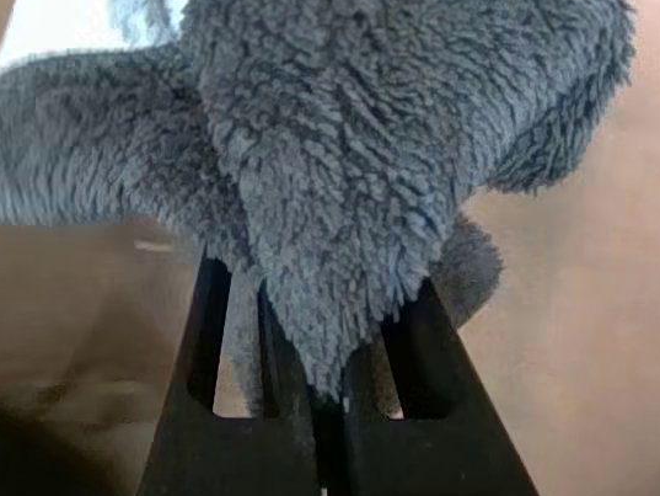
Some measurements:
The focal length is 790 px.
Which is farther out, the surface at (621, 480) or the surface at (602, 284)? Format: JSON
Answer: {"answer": "surface at (621, 480)"}
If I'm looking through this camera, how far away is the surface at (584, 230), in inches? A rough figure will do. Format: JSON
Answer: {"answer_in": 20}
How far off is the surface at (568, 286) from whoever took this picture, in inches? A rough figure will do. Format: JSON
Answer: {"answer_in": 21}
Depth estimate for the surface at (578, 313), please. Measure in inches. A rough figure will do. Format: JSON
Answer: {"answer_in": 21}
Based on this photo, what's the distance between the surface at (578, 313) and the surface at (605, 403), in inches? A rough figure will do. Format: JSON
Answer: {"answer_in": 3}
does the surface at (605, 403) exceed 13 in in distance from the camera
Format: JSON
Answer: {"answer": true}
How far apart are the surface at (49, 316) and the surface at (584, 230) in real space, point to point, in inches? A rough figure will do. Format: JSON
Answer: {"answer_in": 13}
